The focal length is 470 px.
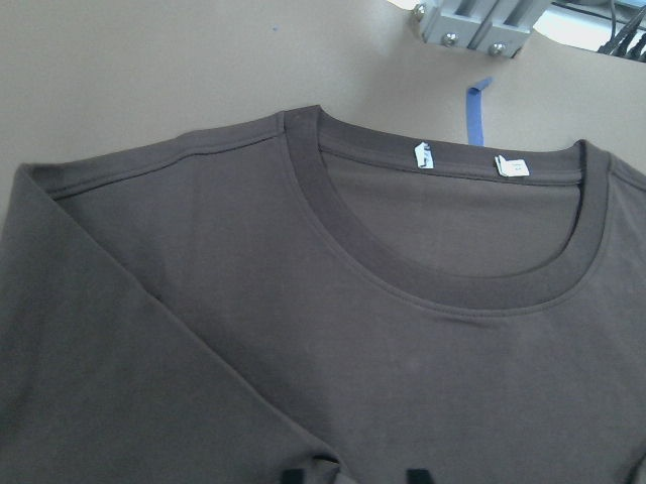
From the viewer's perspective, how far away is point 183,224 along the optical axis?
0.22 metres

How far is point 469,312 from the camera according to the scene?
233 mm

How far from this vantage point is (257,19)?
280mm

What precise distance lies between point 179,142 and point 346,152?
0.09m

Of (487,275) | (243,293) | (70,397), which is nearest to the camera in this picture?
(70,397)

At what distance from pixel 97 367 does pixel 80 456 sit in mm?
33

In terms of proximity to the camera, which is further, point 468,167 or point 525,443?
point 468,167

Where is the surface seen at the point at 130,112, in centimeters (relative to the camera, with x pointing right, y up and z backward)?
(-9.8, 6.7, -23.8)

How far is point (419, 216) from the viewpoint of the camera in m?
0.25

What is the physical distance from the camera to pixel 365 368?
21.2 centimetres

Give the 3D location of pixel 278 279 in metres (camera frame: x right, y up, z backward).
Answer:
(-0.021, -0.016, -0.219)

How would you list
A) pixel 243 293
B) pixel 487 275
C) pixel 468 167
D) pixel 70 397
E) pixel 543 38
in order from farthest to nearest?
1. pixel 543 38
2. pixel 468 167
3. pixel 487 275
4. pixel 243 293
5. pixel 70 397

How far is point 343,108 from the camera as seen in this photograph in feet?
0.88

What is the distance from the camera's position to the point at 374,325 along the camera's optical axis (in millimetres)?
221

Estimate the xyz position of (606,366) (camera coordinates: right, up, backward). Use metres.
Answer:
(0.144, -0.062, -0.238)

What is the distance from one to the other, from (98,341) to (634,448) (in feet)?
0.82

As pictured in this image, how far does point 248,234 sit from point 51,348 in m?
0.10

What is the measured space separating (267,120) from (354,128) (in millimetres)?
49

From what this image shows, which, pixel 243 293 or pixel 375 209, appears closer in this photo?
pixel 243 293

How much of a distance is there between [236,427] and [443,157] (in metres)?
0.18

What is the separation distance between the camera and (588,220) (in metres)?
0.27

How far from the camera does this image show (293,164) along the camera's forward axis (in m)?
0.25

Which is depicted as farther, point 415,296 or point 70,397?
point 415,296
